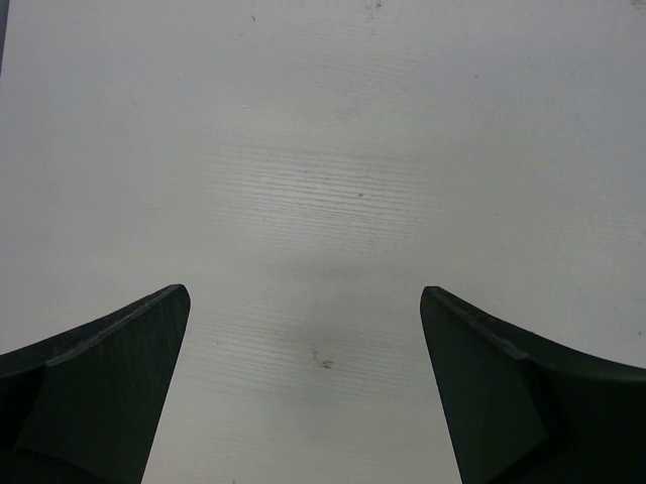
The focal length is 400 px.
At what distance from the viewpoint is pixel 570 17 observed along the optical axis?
0.290m

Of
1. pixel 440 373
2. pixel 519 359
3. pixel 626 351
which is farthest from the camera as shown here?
pixel 626 351

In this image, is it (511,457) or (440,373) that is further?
(440,373)

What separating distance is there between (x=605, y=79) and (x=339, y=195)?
8.44 inches

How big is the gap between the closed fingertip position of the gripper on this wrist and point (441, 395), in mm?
59

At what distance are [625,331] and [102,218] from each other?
0.405 meters

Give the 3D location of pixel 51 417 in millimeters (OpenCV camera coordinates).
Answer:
(-51, 33, 75)

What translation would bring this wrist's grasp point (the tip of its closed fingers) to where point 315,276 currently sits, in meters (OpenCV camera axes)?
(0.003, 0.004, 0.149)

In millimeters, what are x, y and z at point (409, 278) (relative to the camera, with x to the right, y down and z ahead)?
(67, 23, 295)

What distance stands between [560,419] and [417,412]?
253 mm

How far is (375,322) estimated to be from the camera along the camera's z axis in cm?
29.7

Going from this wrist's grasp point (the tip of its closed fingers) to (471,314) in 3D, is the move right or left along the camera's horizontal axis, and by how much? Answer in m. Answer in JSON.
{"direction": "right", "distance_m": 0.048}

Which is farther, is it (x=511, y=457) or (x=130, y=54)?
(x=130, y=54)

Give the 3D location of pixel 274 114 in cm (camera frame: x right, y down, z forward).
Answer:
(-3.4, -10.2, 30.0)

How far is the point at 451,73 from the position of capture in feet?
0.964

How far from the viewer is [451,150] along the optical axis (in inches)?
11.57

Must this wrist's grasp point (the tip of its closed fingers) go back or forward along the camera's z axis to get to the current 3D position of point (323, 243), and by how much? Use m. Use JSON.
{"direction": "forward", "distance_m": 0.149}

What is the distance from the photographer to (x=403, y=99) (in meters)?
0.295

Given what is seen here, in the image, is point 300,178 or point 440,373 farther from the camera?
point 300,178

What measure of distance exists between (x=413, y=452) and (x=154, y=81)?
1.138ft

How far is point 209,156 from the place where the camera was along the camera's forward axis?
0.302 m

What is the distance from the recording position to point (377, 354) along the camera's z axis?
297 mm

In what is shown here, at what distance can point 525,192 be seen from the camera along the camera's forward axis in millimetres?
292

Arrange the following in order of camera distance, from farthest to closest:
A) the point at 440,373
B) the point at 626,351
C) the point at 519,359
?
the point at 626,351 > the point at 440,373 > the point at 519,359

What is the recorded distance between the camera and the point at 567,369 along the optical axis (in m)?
0.069

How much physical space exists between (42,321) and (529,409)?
1.149 feet

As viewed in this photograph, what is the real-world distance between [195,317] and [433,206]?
20.0 centimetres
